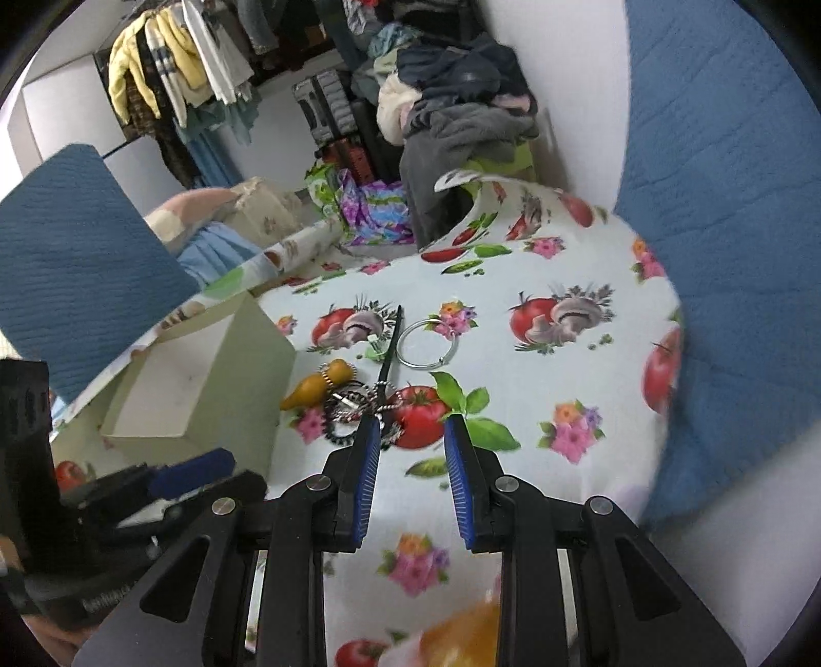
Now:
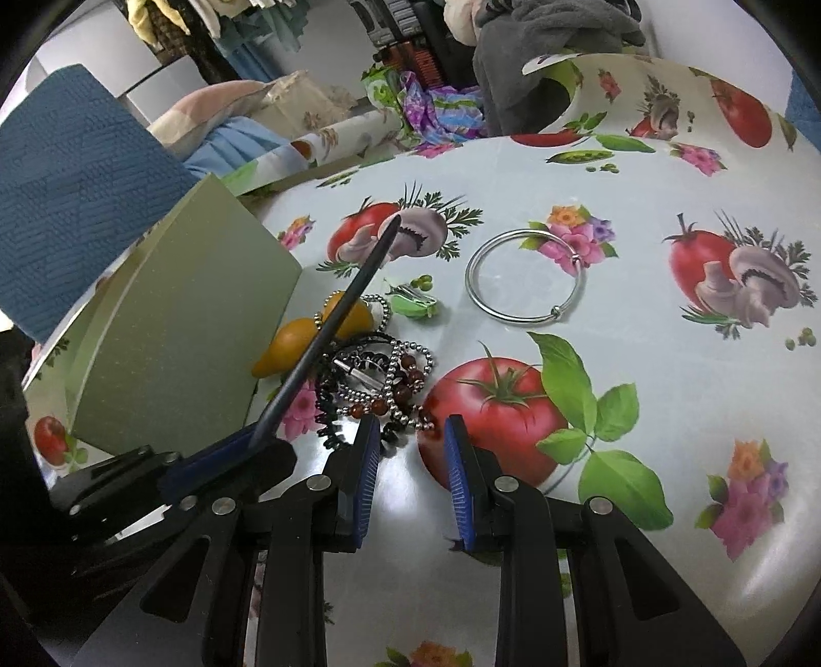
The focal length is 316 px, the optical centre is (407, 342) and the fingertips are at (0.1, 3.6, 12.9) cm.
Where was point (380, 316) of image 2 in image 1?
[354, 371]
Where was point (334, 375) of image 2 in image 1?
[332, 404]
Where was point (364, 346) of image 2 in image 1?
[348, 387]
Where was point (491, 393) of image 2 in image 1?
[412, 402]
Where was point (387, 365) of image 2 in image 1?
[360, 397]
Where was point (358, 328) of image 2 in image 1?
[344, 377]
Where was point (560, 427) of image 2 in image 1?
[448, 411]
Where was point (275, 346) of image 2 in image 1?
[299, 390]
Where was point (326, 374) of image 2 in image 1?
[327, 403]
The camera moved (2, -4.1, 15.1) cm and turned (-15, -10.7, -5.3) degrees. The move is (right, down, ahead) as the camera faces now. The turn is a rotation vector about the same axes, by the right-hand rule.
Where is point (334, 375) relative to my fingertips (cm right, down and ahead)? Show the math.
Same point in image 1: (332, 404)
Lens distortion: small
Corrected for the turn = (332, 404) rotated by (15, 10.7, 5.3) degrees = (392, 316)
Disparity in y = 316 - 375 = -59 px
Pixels from centre = 316 - 342 = -26 px
Depth = (focal length * move down - pixels from centre * move ahead) / disparity = (316 * (-4.1) - (-26) * 15.1) / (-59) = (-1295.6 - (-392.6)) / (-59) = -903 / (-59) = 15.3 cm
Right of the camera: about -3.7 cm
Down from the camera: about 1.7 cm
Offset = (right, down, depth) - fingertips = (-3.7, 1.7, 15.3) - (0.1, 3.6, 12.9) = (-3.8, -1.9, 2.4) cm
Would closing now pinch that exact spot? no
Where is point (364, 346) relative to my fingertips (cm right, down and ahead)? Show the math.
Same point in image 1: (348, 387)
Lens distortion: small
Corrected for the turn = (348, 387) rotated by (15, 10.7, 5.3) degrees = (408, 301)
Disparity in y = 301 - 346 = -45 px
Pixels from centre = 301 - 342 = -41 px
Depth = (focal length * move down - pixels from centre * move ahead) / disparity = (316 * (-4.1) - (-41) * 15.1) / (-45) = (-1295.6 - (-619.1)) / (-45) = -676.5 / (-45) = 15.0 cm
Right of the camera = (x - centre x) * depth / focal length = (364 - 407) * 15.0 / 316 = -2.0 cm
Down from the camera = (y - centre y) * depth / focal length = (346 - 342) * 15.0 / 316 = 0.2 cm
Offset = (right, down, depth) - fingertips = (-2.0, 0.2, 15.0) - (0.1, 3.6, 12.9) = (-2.1, -3.4, 2.1) cm
Would closing now pinch that exact spot? no
